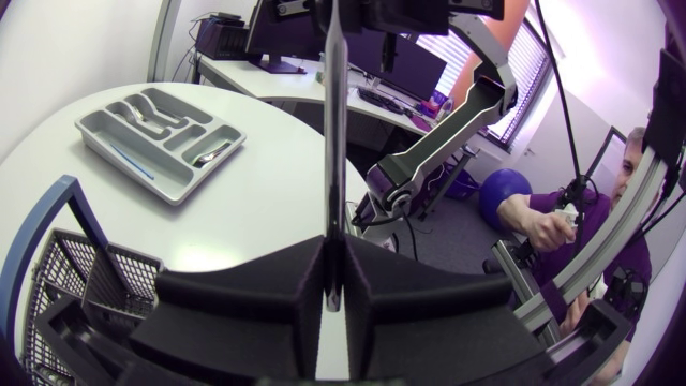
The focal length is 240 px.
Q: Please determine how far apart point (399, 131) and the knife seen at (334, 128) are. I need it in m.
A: It comes to 2.024 metres.
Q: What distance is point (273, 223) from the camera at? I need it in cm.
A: 42.3 centimetres.
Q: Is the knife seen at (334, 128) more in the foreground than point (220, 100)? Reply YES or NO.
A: YES
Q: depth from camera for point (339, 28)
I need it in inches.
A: Its depth is about 3.0 inches.
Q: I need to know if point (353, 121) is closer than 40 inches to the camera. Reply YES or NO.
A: NO
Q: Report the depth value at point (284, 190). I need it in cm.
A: I'd say 50.6 centimetres.
